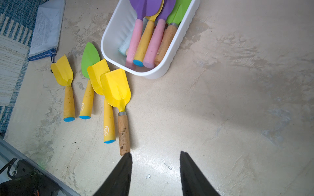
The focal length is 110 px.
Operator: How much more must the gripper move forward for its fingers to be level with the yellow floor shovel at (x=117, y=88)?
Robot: 19.4 centimetres
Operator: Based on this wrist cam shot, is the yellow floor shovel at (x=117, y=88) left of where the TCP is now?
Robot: yes
